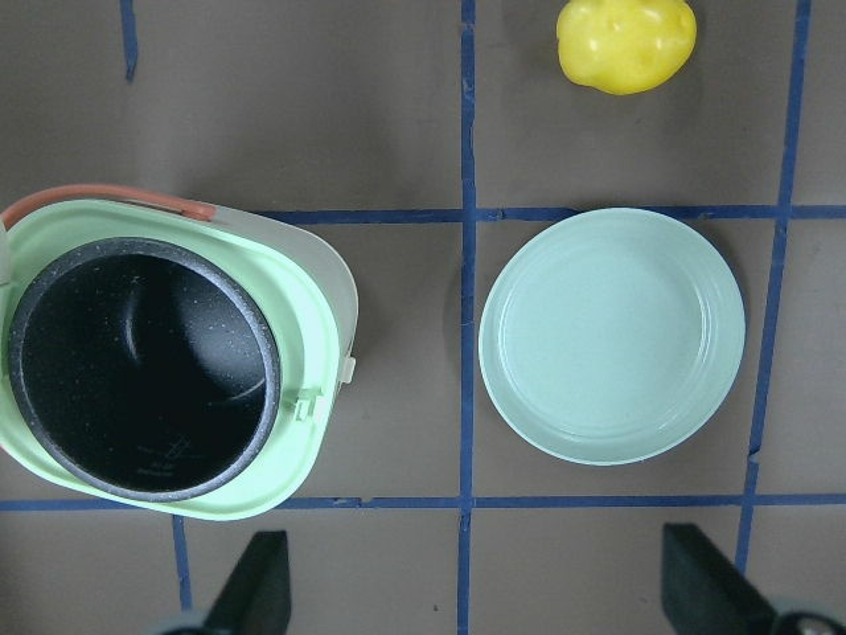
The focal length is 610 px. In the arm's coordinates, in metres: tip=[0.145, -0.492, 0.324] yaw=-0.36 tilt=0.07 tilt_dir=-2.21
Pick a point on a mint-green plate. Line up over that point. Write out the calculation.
Mint-green plate: at (612, 334)
Spot straight below the gripper: (450, 323)
Gap right in the picture: about 0.127 m
Gap up in the picture: about -0.009 m
Picture right, in the arm's axes = (cos(yaw), sin(yaw)) = (cos(-0.36), sin(-0.36)) = (0.936, -0.352)
Picture up, in the arm's axes = (-sin(yaw), cos(yaw)) = (0.352, 0.936)
Move = gap right * picture right + gap up * picture up = 0.127 * (0.936, -0.352) + (-0.009) * (0.352, 0.936) = (0.116, -0.053) m
New position = tip + move = (0.145, -0.492) + (0.116, -0.053) = (0.261, -0.545) m
Distance to move = sqrt(0.116^2 + (-0.053)^2) = 0.128 m
Lined up already (within 0.02 m)? 0.128 >= 0.02, so no
